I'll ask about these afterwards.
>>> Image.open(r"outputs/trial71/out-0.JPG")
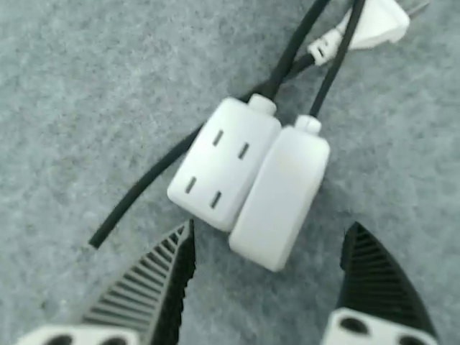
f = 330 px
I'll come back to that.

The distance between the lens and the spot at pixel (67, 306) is 5.9 inches.
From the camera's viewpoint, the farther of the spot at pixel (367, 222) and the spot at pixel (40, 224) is the spot at pixel (40, 224).
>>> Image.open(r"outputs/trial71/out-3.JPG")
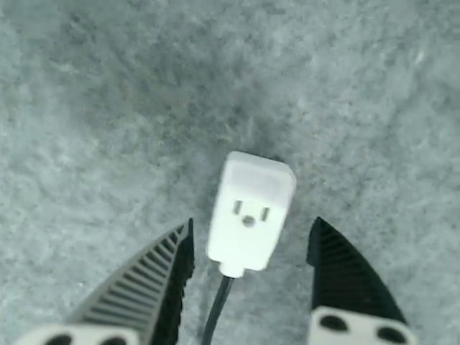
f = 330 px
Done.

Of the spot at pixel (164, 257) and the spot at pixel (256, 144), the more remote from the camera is the spot at pixel (256, 144).
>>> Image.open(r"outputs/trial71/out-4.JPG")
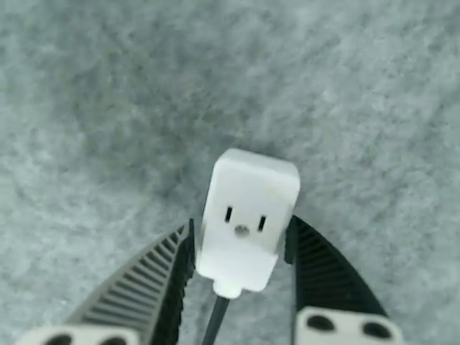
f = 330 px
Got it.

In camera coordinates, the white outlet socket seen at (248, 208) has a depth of 4.4 inches.
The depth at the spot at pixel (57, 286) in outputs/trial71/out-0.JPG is 5.9 inches.
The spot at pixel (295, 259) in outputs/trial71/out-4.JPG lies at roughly 3.9 inches from the camera.
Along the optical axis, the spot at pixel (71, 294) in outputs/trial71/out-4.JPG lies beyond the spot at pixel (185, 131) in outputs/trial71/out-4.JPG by 1.2 inches.
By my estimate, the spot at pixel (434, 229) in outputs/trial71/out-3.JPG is 6.1 inches from the camera.
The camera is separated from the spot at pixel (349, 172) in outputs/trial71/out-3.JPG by 5.7 inches.
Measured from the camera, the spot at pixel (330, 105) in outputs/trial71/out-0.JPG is 5.5 inches away.
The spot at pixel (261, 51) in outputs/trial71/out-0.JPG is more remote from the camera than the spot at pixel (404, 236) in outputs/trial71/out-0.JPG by 0.9 inches.
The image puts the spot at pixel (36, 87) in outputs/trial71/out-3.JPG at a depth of 5.1 inches.
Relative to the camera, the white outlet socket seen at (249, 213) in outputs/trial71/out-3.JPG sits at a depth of 5.5 inches.
